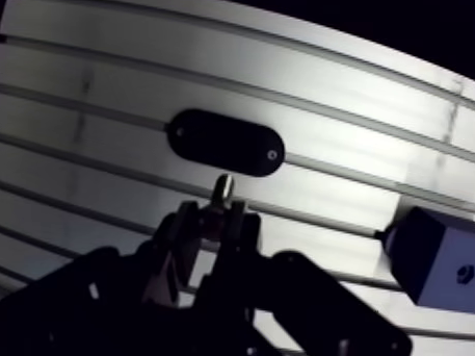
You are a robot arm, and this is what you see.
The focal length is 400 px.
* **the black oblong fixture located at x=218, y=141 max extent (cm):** 11
